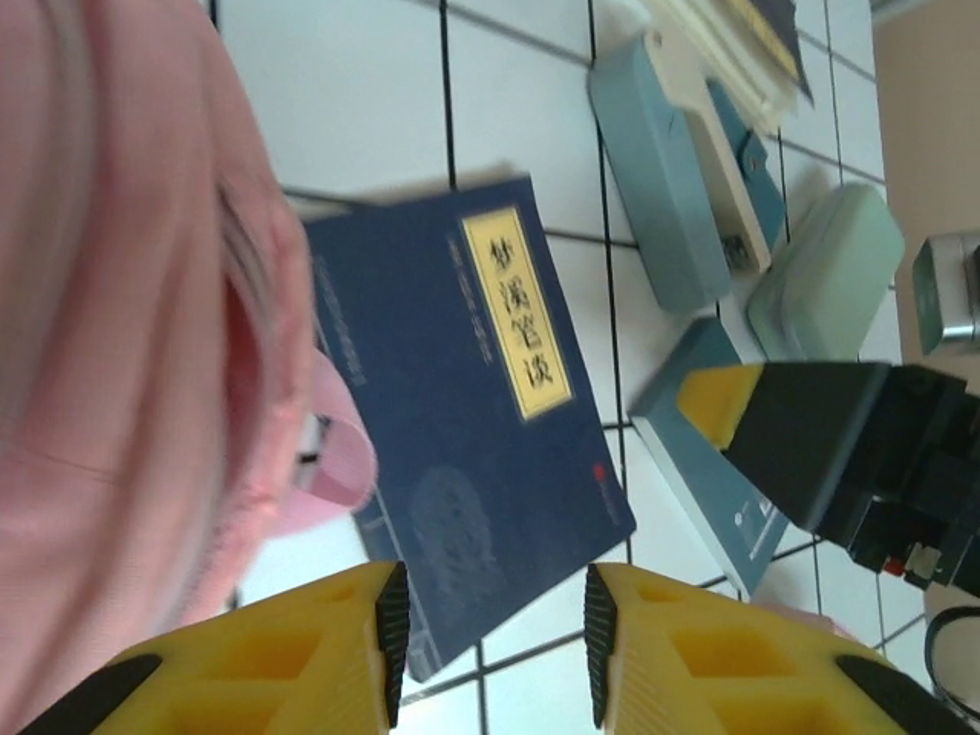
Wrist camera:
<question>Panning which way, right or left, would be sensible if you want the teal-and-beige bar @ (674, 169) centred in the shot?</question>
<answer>Right</answer>
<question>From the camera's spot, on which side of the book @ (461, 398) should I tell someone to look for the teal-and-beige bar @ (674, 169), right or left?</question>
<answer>Right</answer>
